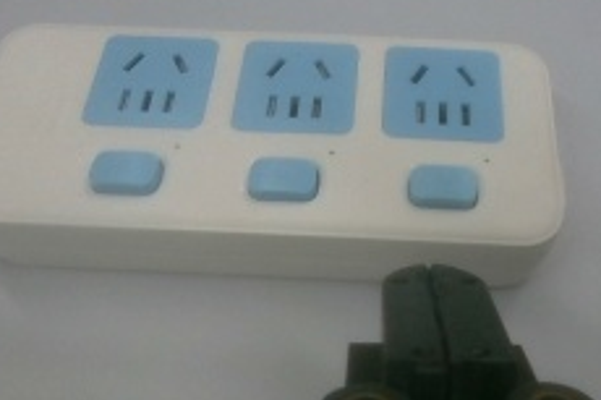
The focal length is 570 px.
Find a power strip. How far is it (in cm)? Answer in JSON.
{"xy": [257, 158], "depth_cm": 15.4}
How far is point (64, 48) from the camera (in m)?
0.169
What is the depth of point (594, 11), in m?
0.222
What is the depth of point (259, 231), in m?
0.145
